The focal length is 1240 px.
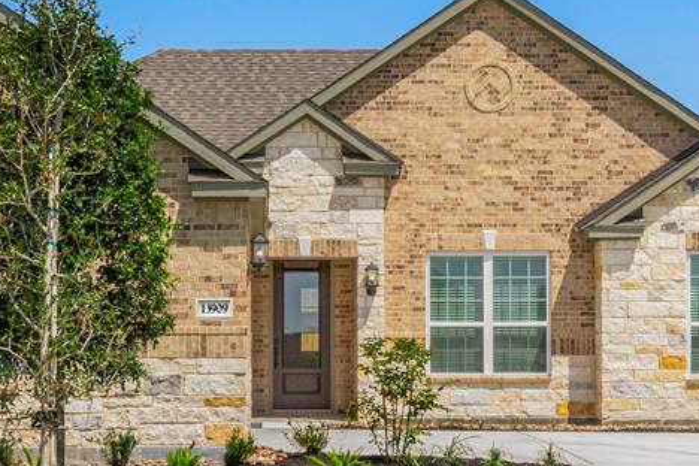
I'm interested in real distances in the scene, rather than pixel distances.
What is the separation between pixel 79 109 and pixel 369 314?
557 inches

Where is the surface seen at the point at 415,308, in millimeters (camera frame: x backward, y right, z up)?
(-20642, 1094, -1256)

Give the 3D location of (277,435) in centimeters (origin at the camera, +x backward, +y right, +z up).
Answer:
(-1798, -106, -297)

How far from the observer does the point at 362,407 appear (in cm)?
1918

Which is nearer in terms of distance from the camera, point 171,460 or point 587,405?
point 171,460

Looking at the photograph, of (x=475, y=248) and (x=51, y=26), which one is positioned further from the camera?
(x=475, y=248)

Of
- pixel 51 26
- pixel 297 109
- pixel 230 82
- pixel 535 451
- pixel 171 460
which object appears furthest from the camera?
pixel 230 82

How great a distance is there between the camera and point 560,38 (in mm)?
21492

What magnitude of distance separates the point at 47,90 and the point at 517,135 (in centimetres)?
1540

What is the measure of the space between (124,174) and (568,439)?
11.1 meters

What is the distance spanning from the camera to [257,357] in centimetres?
2091

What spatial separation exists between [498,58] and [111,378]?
48.9 feet

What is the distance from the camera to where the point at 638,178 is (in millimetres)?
21509

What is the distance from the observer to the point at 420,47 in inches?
843

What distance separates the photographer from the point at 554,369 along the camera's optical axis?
2075 cm

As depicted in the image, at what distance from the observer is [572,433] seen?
1964cm

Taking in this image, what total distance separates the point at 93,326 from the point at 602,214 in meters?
15.4

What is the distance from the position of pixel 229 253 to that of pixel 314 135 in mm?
5187

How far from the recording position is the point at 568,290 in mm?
20902

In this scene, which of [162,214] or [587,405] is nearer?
[162,214]

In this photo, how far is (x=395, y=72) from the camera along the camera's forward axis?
69.9 ft

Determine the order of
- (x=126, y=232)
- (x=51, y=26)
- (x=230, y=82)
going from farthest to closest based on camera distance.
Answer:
1. (x=230, y=82)
2. (x=126, y=232)
3. (x=51, y=26)

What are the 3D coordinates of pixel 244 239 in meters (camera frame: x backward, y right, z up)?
(-15.31, -1.31, -0.08)
